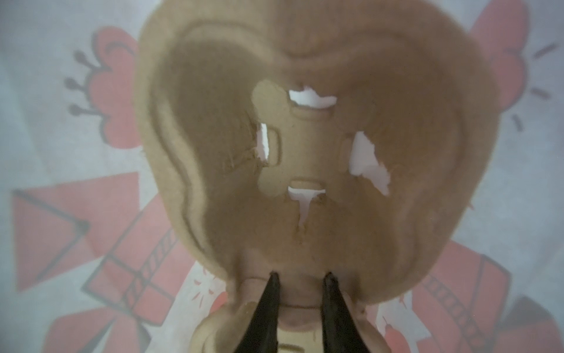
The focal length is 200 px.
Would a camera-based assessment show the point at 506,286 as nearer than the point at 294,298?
No

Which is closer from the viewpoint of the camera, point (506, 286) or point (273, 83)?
point (273, 83)

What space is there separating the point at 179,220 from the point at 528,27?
0.470 ft

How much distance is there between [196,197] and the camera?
0.073 metres

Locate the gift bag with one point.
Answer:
[61, 153]

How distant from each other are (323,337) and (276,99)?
89 mm

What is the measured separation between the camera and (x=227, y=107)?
0.077m

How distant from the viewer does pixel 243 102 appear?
0.082 m

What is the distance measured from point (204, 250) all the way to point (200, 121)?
0.156 ft

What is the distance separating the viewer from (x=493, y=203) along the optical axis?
3.89 inches

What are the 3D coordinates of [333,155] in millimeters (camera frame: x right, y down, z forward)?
(17, -7, 95)

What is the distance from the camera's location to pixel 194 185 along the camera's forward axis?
2.81 inches

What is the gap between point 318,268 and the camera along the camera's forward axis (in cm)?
8.7

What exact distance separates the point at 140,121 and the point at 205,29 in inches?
1.25

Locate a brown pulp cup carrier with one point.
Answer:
[305, 153]

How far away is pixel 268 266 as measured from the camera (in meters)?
0.089

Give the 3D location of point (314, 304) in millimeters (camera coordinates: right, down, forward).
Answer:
(7, 55, 87)

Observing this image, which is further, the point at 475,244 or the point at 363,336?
the point at 475,244

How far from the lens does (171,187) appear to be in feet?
0.223
